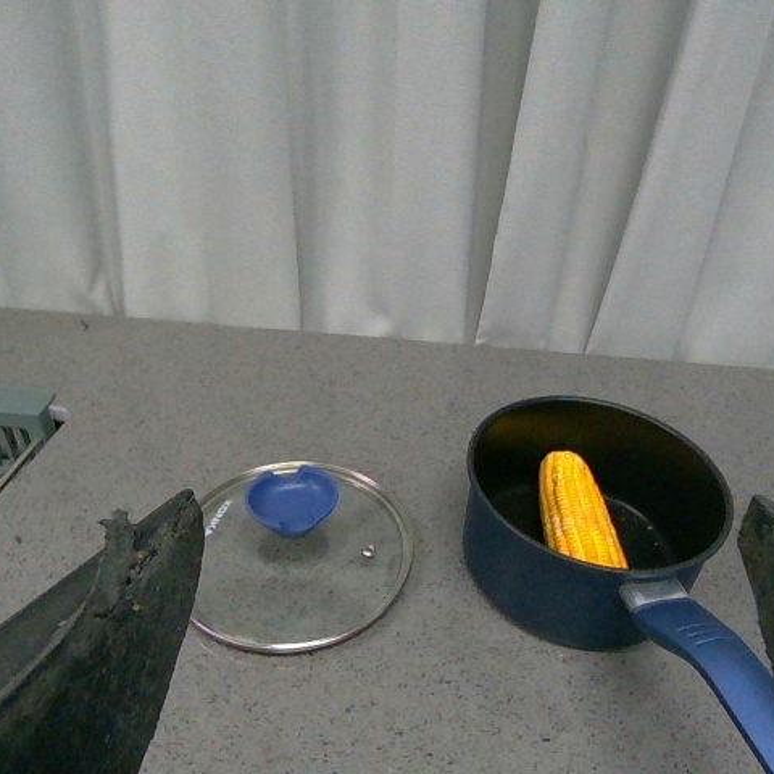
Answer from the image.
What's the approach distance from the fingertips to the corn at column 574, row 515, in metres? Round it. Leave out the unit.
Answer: 0.25
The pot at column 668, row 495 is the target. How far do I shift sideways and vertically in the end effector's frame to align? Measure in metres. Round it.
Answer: right: 0.18 and down: 0.23
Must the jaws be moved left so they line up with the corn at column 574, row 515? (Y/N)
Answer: N
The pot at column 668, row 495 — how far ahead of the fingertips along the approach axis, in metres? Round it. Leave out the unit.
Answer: 0.29
